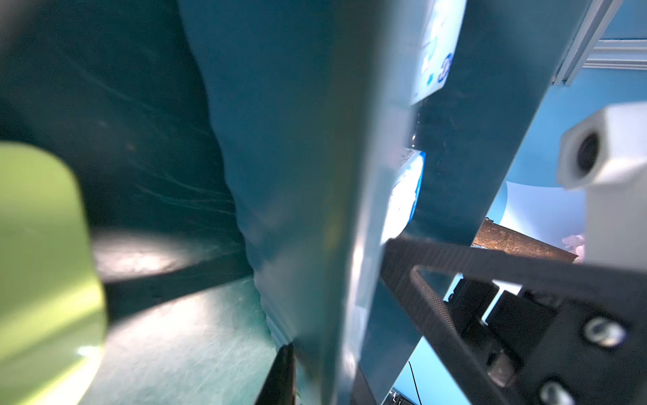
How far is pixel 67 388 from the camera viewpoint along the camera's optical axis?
0.216 ft

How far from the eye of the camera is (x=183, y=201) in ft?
0.245

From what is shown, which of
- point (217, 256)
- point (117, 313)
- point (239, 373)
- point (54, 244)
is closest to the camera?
point (54, 244)

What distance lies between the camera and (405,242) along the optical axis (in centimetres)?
10.0

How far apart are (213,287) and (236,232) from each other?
0.025 m

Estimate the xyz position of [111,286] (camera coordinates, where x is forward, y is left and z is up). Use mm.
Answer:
(68, 63, -20)

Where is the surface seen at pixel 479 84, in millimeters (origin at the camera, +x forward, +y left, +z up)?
(111, -79, 61)

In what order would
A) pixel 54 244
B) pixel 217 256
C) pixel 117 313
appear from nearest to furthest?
pixel 54 244, pixel 117 313, pixel 217 256

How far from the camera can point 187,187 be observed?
0.242 feet

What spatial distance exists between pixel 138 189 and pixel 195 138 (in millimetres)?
21

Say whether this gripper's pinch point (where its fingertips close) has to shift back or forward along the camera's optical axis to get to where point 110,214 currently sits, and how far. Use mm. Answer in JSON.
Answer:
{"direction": "back", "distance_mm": 34}

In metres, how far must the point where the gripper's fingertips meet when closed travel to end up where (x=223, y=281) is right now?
0.049

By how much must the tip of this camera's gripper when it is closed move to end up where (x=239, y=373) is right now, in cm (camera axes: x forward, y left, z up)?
(4.1, 4.8, -3.8)

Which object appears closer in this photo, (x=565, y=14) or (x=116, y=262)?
(x=116, y=262)

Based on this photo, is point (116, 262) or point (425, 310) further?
point (425, 310)

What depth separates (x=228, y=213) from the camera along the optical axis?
8.9cm

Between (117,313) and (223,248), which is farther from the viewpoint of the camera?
(223,248)

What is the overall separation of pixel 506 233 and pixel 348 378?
595 millimetres

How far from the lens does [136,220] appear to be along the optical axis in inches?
2.61

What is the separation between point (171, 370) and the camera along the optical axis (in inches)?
3.83

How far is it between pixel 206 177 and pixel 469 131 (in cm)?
13.1

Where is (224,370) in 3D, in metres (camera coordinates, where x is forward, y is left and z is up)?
(0.124, 0.052, -0.079)

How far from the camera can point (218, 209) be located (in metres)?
0.085

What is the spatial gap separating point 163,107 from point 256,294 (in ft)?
0.294

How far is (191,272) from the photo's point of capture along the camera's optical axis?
0.086 meters

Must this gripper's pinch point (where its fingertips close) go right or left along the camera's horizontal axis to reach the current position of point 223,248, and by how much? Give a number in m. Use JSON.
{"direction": "left", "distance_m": 0.039}
